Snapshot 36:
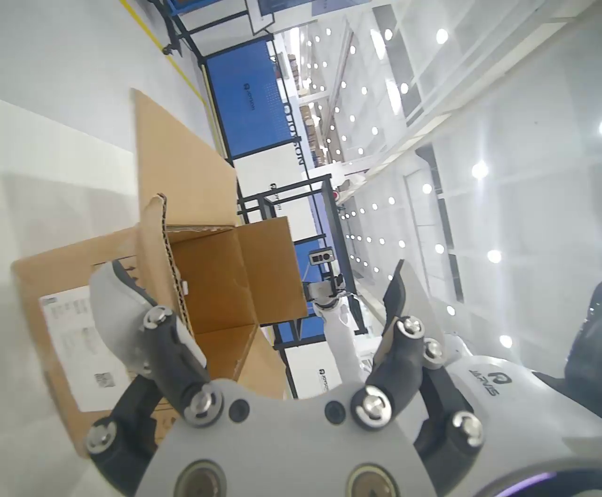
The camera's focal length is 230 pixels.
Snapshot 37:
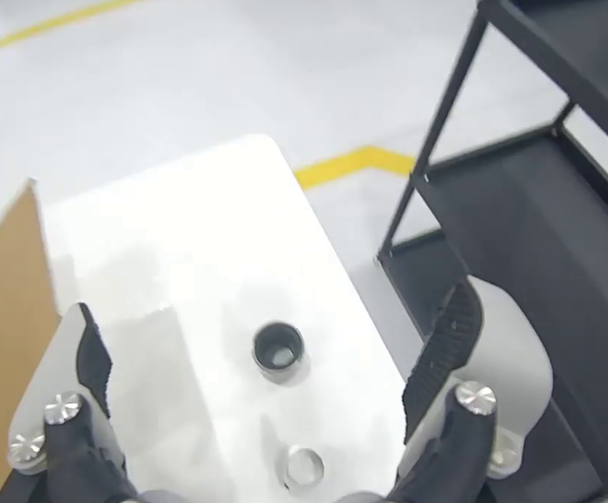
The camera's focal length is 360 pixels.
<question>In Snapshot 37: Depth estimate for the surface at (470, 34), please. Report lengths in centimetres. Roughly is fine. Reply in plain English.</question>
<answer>In camera coordinates, the surface at (470, 34) has a depth of 51 cm.</answer>
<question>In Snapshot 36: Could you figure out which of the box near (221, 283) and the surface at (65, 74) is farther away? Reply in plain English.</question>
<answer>For the box near (221, 283) versus the surface at (65, 74), the deeper object is the surface at (65, 74).</answer>
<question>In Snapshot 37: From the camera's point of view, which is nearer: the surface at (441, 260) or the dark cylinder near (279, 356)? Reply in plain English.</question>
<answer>Of the surface at (441, 260) and the dark cylinder near (279, 356), the one in front from the camera's view is the dark cylinder near (279, 356).</answer>
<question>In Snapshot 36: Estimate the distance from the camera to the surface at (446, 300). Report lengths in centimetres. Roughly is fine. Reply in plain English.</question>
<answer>In camera coordinates, the surface at (446, 300) has a depth of 476 cm.</answer>
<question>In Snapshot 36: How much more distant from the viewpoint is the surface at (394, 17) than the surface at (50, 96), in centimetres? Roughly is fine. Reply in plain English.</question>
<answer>Relative to the surface at (50, 96), the surface at (394, 17) is further back by 274 cm.</answer>
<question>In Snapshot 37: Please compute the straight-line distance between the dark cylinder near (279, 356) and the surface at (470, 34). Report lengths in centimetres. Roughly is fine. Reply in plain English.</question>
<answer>The real-world distance between the dark cylinder near (279, 356) and the surface at (470, 34) is approximately 51 cm.</answer>
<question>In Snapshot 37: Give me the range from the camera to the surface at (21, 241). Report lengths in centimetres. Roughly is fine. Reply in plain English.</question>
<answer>The z-distance from the camera to the surface at (21, 241) is 22 cm.</answer>
